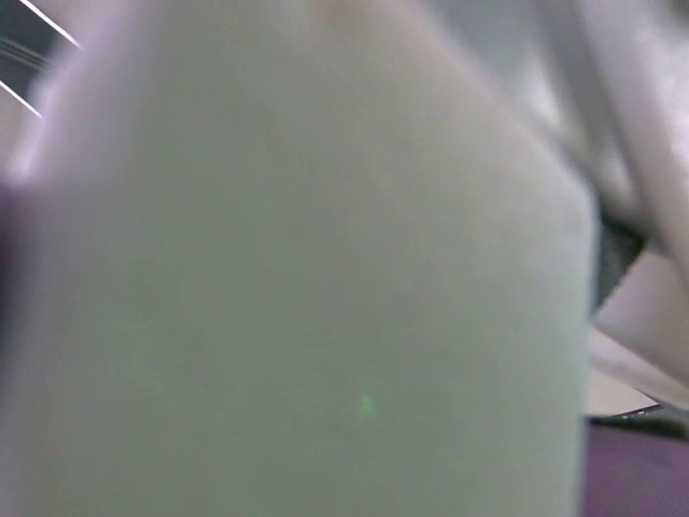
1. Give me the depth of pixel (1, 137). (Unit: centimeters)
Approx. 38.3 centimeters.
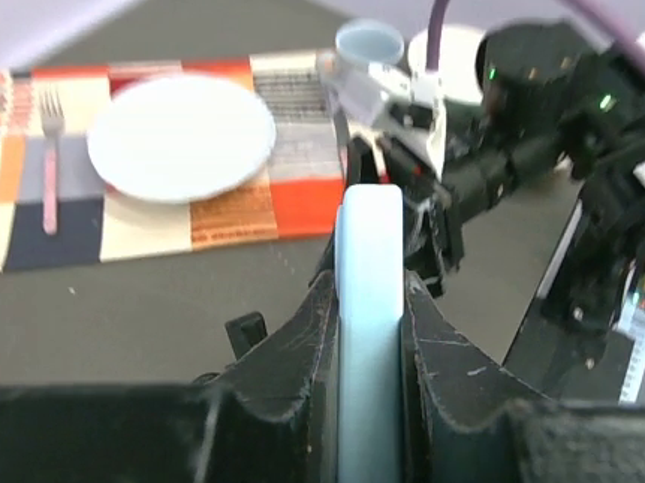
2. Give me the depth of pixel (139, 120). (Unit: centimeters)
Approx. 70.7 centimeters.
